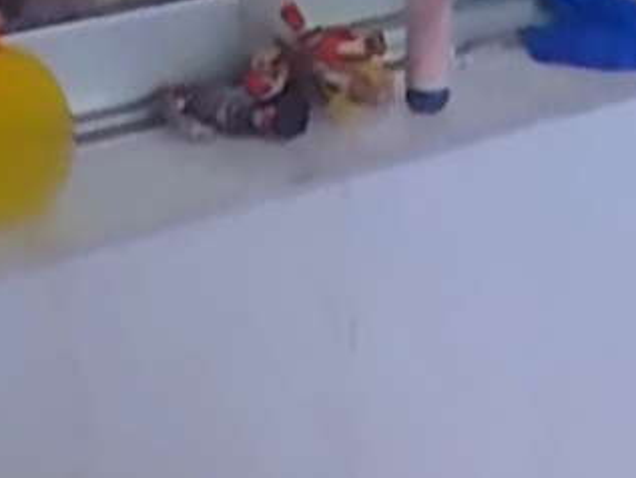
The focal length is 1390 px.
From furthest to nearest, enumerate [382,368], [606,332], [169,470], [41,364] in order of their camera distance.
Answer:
[606,332] > [382,368] > [169,470] > [41,364]

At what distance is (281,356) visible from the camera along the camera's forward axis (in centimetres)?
95.4

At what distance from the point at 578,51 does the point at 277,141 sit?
26.4 cm

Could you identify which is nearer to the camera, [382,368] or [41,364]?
[41,364]

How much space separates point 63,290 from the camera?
2.684ft

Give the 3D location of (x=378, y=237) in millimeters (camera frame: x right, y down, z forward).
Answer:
(43, -1, 997)

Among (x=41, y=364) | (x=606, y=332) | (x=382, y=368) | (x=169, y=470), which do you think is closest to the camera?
(x=41, y=364)

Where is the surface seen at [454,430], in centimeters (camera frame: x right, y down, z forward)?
(10.6, 14.9, 107.3)

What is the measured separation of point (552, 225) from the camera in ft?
3.586

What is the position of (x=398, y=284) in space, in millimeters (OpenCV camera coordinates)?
(59, 33, 1022)

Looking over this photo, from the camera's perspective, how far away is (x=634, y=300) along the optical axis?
1.147m

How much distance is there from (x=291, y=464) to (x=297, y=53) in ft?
0.948

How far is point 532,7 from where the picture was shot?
3.872ft

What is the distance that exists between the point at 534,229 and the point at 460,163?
3.74 inches

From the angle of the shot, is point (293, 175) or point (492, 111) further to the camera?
point (492, 111)

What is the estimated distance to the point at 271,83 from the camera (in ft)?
3.194

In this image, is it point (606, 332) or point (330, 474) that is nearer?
point (330, 474)

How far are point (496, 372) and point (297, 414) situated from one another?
19.6 centimetres

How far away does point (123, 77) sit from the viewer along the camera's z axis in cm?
91.3

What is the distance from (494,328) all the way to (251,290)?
0.249m

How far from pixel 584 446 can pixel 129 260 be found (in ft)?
1.575

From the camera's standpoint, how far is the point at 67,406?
0.852 meters

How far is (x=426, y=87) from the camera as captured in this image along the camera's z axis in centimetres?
98.8
